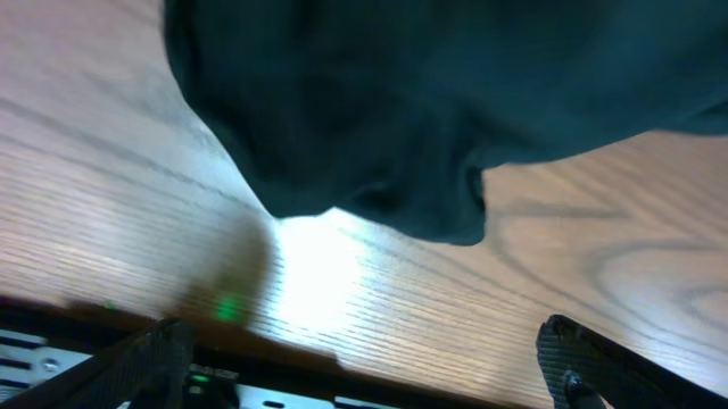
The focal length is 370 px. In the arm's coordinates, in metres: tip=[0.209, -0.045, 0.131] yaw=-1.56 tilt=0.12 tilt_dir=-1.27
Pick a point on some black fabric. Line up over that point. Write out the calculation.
Black fabric: pixel (365, 98)
Spot straight below the gripper: (341, 175)
Gap right in the picture ≈ 0.014 m
Gap up in the picture ≈ 0.040 m
Picture right, in the arm's axes = (cos(yaw), sin(yaw)) = (cos(-1.56), sin(-1.56)) = (0.011, -1.000)
Picture up, in the arm's axes = (-sin(yaw), cos(yaw)) = (1.000, 0.011)
Move = gap right × picture right + gap up × picture up = 0.014 × (0.011, -1.000) + 0.040 × (1.000, 0.011) = (0.040, -0.014) m
Target = tip + move = (0.209, -0.045) + (0.040, -0.014) = (0.249, -0.059) m
Distance to move = √(0.040² + (-0.014)²) = 0.042 m
Lined up to begin with (within 0.02 m)? 0.042 ≥ 0.02, so no
